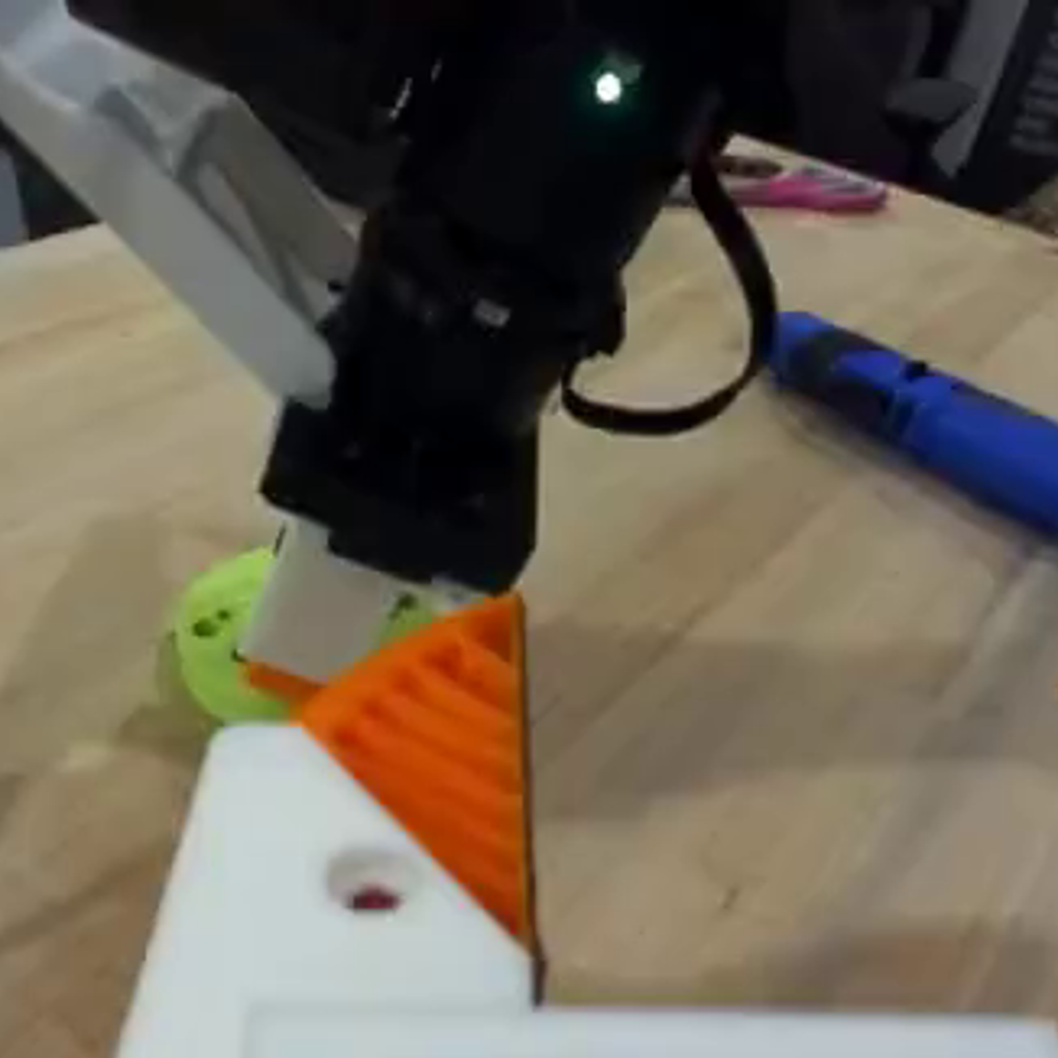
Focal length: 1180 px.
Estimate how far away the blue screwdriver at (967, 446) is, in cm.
54.0
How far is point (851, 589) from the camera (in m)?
0.49
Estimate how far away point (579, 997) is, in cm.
32.5
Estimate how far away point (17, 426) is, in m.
0.51
